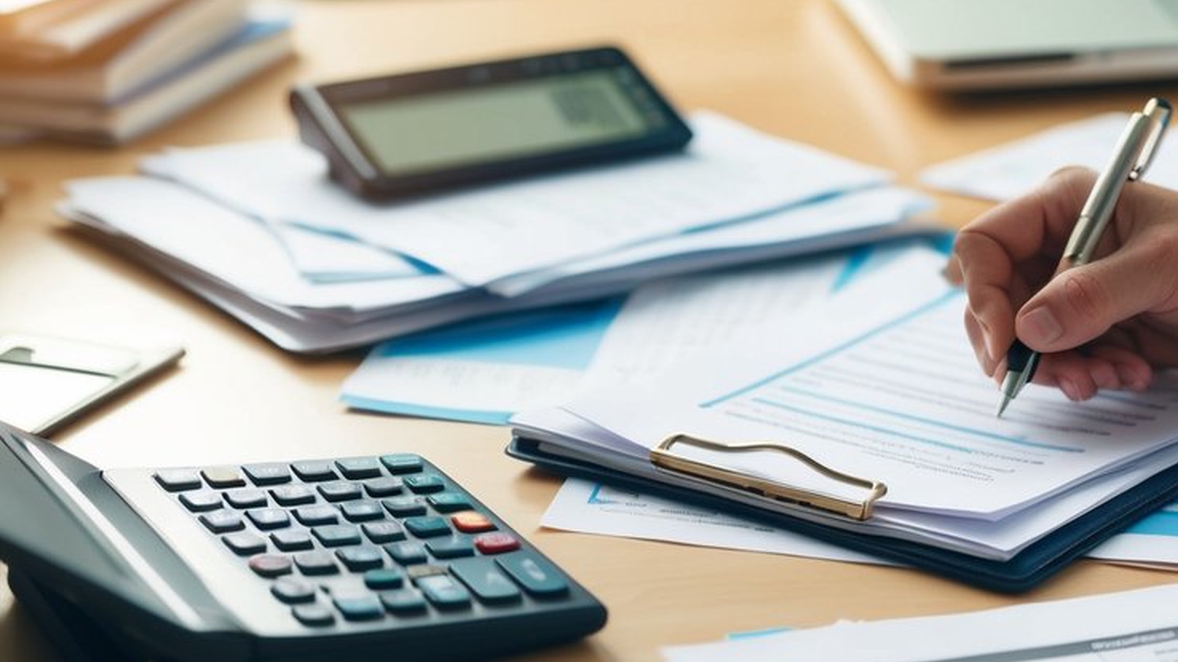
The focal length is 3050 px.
the clipboard at (865, 490) depth (from camera): 0.897 m
distance camera to the gold clipboard clip at (770, 485): 0.907 m
distance camera to the silver pen at (1097, 217): 0.978 m
lens-to-point at (1095, 541) distance: 0.896 m
d(the silver pen at (1097, 217), the gold clipboard clip at (770, 485)): 0.149 m
